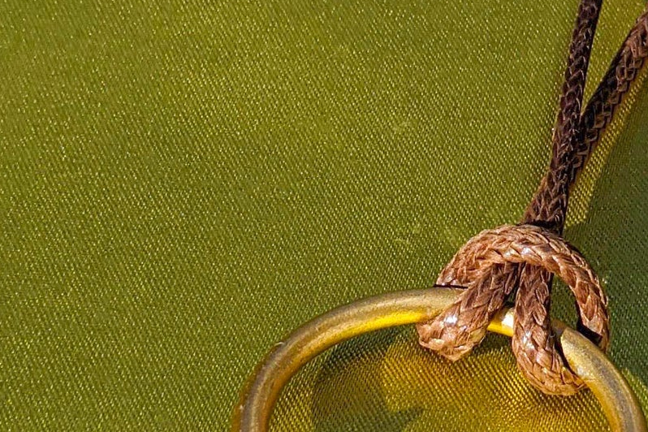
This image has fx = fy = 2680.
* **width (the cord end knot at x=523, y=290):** 0.7 inches
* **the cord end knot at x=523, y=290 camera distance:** 11.2 inches
